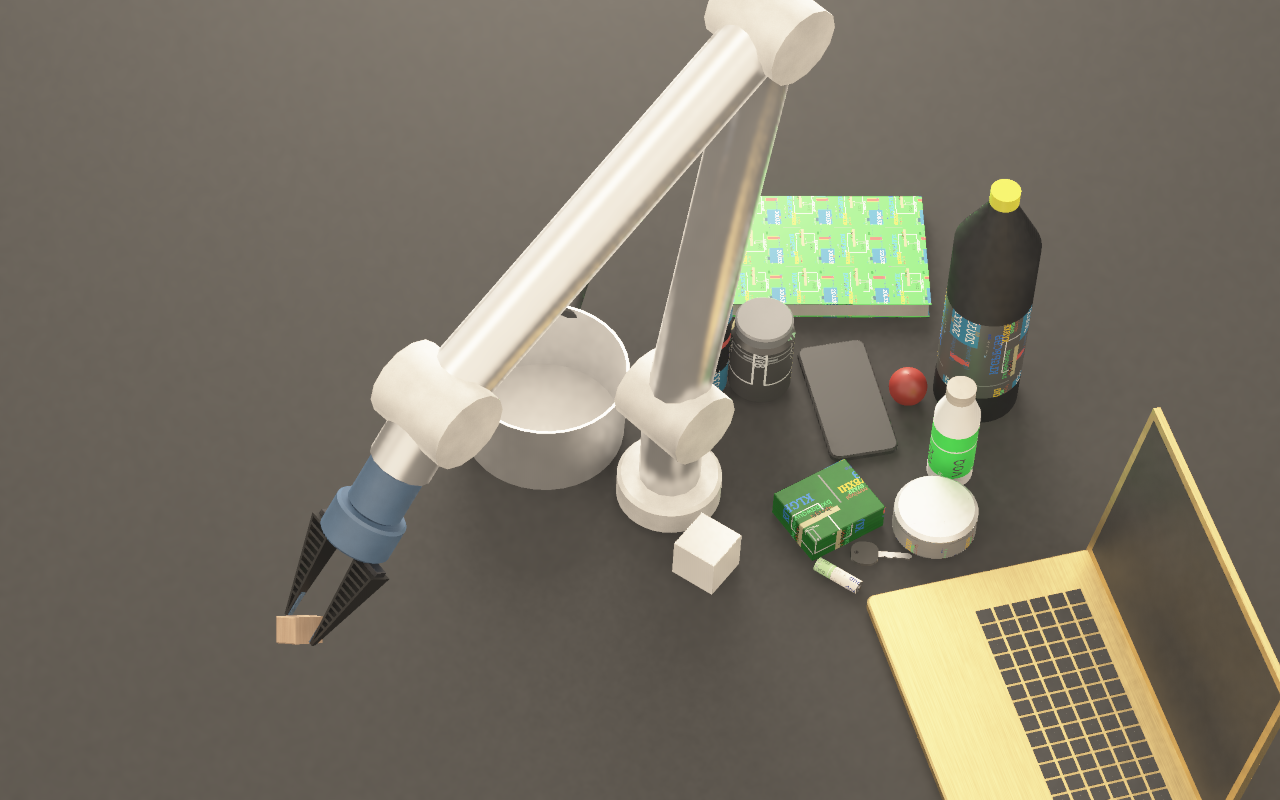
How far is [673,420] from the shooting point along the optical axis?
168.73 inches

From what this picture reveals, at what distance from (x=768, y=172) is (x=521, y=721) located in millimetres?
767

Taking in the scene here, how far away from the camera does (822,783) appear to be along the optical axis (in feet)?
13.872

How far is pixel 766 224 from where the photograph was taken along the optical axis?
182.93 inches

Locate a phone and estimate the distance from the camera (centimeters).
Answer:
(847, 400), 451.7 centimeters

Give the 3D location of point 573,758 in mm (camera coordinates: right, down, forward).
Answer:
(-64, 346, 4235)

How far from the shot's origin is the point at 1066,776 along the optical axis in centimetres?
422.8

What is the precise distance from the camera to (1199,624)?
4.188 meters

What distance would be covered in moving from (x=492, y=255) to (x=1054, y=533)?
0.674 m

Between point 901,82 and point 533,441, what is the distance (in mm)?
706

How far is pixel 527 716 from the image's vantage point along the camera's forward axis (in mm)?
4264

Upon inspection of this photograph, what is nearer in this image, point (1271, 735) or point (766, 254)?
point (1271, 735)

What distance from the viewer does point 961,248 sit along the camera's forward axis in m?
4.347

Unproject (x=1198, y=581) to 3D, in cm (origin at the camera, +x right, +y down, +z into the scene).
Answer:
(53.3, 17.3, 418.4)

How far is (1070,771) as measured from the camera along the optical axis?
423.2 centimetres

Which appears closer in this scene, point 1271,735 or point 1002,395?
point 1271,735

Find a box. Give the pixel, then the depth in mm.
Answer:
(828, 509), 4397 mm

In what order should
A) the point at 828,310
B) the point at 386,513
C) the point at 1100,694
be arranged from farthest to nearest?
the point at 828,310
the point at 1100,694
the point at 386,513

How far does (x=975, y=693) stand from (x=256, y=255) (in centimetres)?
91.7
